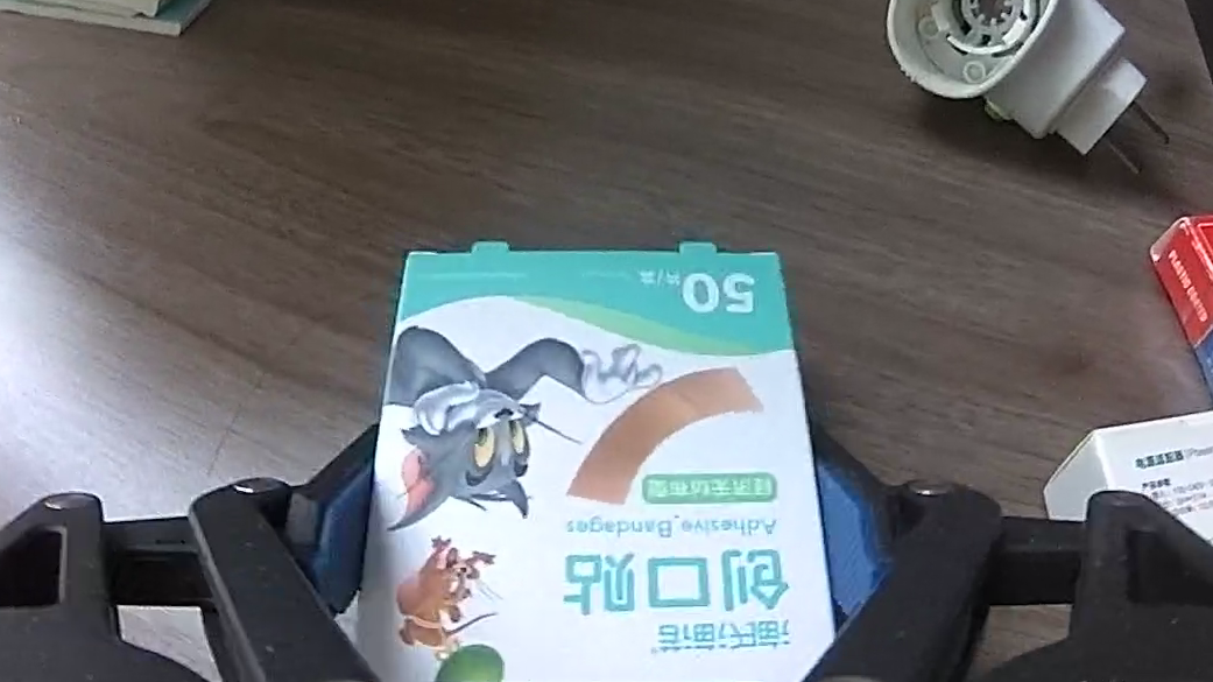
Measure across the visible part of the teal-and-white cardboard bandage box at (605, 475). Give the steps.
Actual span ≈ 6.6 cm
Edges: (375, 480), (812, 471)
Apparent span = sqrt((812 - 375)^2 + (480 - 471)^2) = 437 px
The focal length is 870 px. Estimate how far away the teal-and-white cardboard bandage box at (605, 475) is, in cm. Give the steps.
Depth = focal length * actual span / apparent span = 870 * 6.6 / 437 = 13.1 cm
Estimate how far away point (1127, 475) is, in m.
0.132
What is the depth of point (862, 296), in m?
0.191
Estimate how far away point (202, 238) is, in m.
0.201
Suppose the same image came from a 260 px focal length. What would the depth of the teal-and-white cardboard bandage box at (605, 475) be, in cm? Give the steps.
Depth = focal length * actual span / apparent span = 260 * 6.6 / 437 = 3.9 cm
